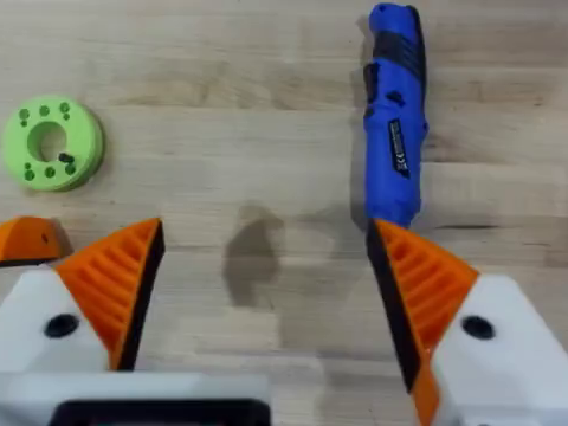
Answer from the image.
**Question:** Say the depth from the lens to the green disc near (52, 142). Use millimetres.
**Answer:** Roughly 403 mm from the viewpoint.

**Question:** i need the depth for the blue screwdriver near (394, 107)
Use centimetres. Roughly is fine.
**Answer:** That's 37 cm.

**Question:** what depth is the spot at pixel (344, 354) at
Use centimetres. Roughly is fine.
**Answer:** The depth is 40 cm.

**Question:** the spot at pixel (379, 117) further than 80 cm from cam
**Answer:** no

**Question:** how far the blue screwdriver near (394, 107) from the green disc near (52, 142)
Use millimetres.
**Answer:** Roughly 317 mm.

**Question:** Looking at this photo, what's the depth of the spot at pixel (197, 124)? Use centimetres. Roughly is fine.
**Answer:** It's roughly 41 cm from the lens.

